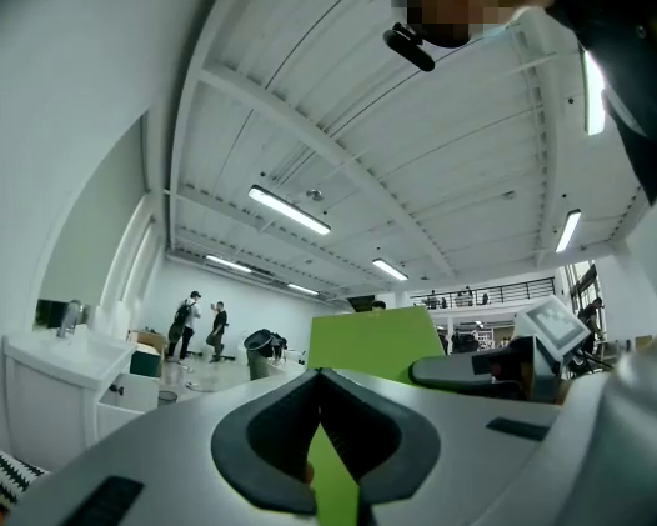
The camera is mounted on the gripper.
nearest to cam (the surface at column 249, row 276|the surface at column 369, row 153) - the surface at column 369, row 153
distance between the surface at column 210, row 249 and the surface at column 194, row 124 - 3.01 meters
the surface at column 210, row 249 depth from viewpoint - 3.85 meters
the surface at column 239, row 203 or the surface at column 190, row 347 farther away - the surface at column 190, row 347
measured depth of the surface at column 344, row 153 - 1.74 meters
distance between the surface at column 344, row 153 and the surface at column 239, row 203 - 1.81 meters
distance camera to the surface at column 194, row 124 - 1.41 meters
